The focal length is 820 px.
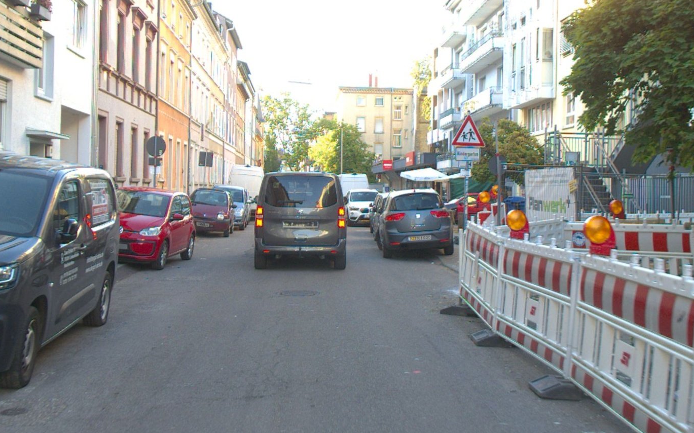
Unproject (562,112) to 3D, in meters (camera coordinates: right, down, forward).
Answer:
(8.85, -4.11, 33.78)

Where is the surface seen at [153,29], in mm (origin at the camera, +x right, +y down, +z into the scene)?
(-7575, -6989, 31713)

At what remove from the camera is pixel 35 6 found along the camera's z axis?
16496mm

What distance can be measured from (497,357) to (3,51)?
1149cm

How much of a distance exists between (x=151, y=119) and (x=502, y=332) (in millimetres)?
26287

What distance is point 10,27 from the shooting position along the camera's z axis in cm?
1552

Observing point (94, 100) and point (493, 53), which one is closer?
point (94, 100)

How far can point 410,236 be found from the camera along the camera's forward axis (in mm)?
19098

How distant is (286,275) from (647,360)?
1048 cm

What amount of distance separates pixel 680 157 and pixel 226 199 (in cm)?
1802

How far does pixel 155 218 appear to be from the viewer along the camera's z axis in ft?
52.6

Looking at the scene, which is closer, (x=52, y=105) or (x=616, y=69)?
(x=616, y=69)

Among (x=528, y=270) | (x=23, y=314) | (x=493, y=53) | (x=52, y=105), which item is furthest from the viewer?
(x=493, y=53)

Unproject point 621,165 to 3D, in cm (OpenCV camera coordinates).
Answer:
(775, -138, 2332)

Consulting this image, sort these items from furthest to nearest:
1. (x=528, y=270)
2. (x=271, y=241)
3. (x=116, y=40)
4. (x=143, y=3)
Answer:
(x=143, y=3)
(x=116, y=40)
(x=271, y=241)
(x=528, y=270)

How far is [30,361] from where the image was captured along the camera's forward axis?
6.58 meters

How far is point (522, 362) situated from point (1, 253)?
4.70 m

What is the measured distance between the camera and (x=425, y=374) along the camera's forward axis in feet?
23.5

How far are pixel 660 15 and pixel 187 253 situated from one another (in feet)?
37.1

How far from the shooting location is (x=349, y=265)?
16.7m

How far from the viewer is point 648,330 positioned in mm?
5280

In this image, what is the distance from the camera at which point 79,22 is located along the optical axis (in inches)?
887

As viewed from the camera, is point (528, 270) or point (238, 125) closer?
point (528, 270)
